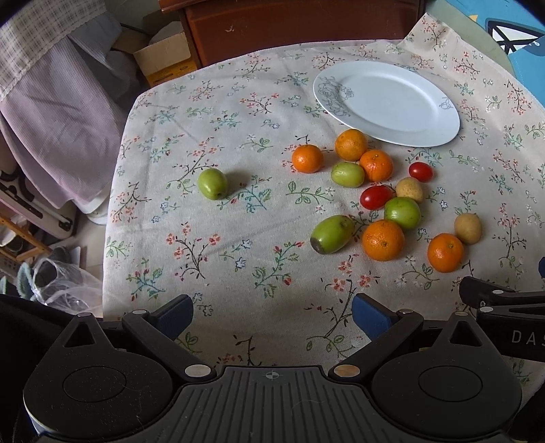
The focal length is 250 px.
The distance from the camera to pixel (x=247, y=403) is 4.9 centimeters.
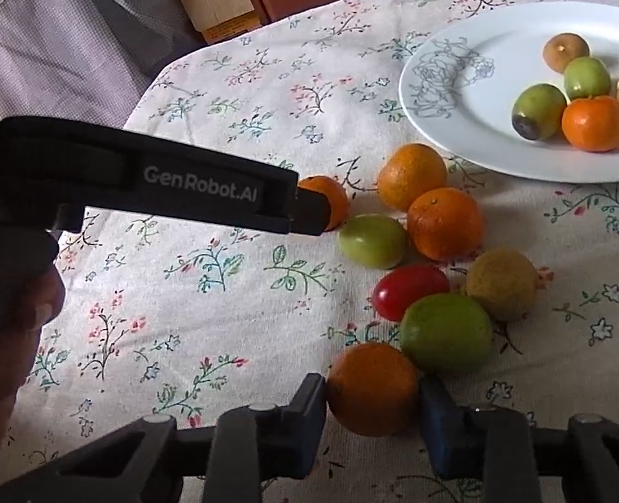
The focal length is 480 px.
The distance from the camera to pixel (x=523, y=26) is 29.6 centimeters.
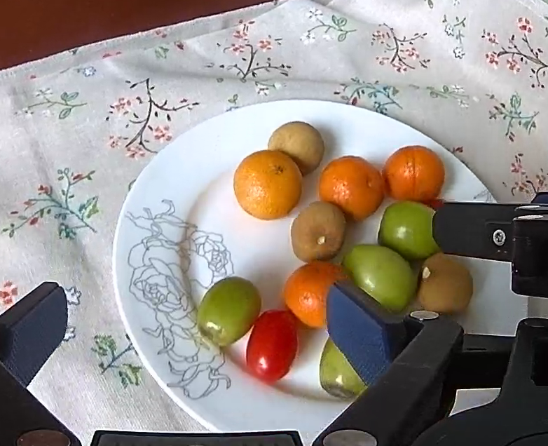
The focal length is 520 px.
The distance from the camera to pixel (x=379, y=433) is 6.9 centimeters.
